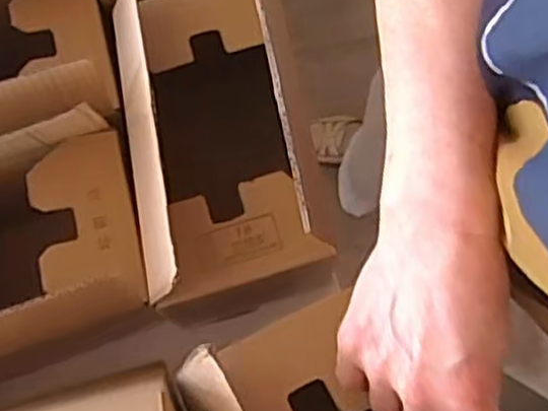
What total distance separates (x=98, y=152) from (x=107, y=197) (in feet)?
0.109

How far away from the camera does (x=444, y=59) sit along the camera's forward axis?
0.358m

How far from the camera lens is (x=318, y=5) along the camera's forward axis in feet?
4.931

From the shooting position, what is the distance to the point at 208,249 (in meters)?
0.501

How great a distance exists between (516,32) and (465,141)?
101 millimetres

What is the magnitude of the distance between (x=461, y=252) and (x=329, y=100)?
1.202 metres

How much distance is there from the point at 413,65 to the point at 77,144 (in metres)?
0.261

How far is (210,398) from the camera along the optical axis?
42.2 cm

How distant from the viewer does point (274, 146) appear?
707 mm

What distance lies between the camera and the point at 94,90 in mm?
509

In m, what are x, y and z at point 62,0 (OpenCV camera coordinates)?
(-0.165, -0.160, 0.554)

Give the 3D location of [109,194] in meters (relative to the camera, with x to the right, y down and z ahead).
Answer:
(-0.116, -0.009, 0.517)

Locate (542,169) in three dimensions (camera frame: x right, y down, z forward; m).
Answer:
(0.111, -0.016, 0.318)

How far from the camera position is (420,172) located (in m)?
0.366

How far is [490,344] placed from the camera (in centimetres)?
36.6

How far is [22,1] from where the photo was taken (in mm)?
550
